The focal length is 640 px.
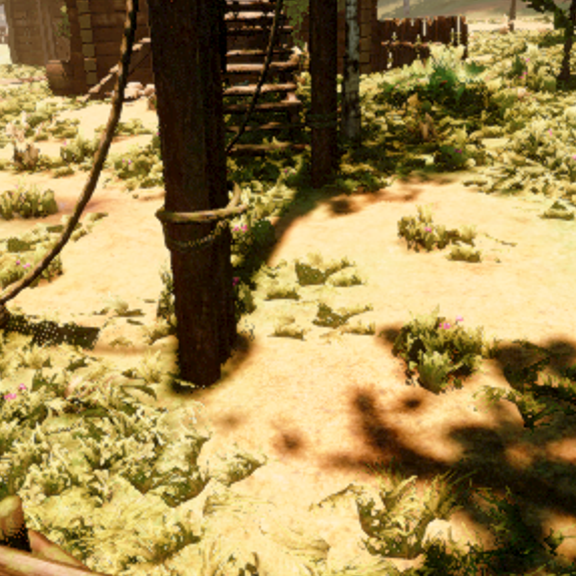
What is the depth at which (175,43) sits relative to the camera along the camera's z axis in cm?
306

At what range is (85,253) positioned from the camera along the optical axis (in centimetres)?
597

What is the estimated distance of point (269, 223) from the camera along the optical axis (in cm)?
570

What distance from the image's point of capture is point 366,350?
4055mm

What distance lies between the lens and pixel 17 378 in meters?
3.96

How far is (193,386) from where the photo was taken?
3.72 m

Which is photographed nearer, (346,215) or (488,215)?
(488,215)

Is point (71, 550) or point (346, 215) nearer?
point (71, 550)

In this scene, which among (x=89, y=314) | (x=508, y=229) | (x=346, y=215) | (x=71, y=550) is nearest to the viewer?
(x=71, y=550)

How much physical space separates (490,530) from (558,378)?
1.16 m

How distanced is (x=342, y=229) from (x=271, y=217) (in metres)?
0.90

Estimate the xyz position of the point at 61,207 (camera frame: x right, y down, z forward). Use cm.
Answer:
(-269, -96, 737)

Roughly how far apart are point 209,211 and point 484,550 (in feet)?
6.69

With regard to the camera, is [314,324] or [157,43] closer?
[157,43]

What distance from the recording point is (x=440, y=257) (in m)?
5.04

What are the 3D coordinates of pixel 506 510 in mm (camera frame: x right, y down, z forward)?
(891, 908, 2785)

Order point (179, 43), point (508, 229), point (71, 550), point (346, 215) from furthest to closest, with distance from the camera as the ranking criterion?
1. point (346, 215)
2. point (508, 229)
3. point (179, 43)
4. point (71, 550)

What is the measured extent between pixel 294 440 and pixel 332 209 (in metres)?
3.47

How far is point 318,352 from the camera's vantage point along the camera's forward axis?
13.4 ft

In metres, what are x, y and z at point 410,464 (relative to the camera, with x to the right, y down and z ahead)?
(0.57, 0.83, 3.18)

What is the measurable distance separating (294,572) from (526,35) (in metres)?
21.7

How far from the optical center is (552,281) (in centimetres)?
455

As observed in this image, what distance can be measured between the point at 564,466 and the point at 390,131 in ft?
19.6
